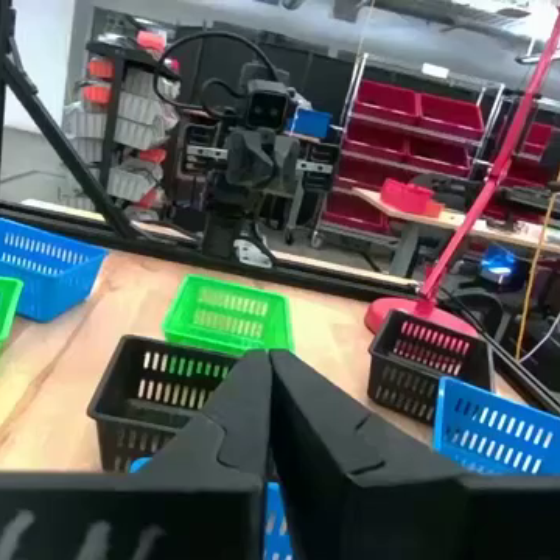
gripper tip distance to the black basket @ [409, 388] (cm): 38.5
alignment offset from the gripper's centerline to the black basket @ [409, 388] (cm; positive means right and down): 16.1, 19.2
